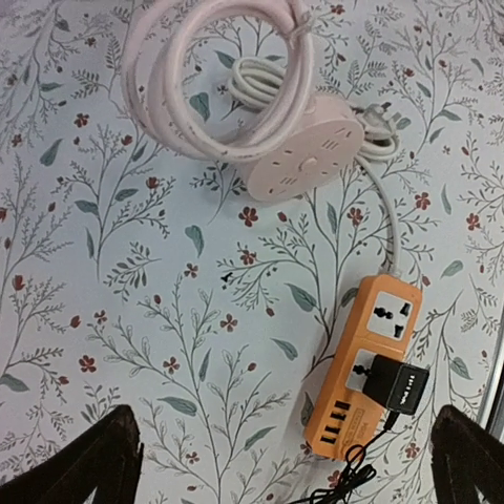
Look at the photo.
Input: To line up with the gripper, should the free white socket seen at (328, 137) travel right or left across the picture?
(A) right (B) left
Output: B
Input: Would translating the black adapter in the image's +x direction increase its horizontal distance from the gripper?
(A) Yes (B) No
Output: A
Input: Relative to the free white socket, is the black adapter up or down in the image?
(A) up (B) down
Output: B
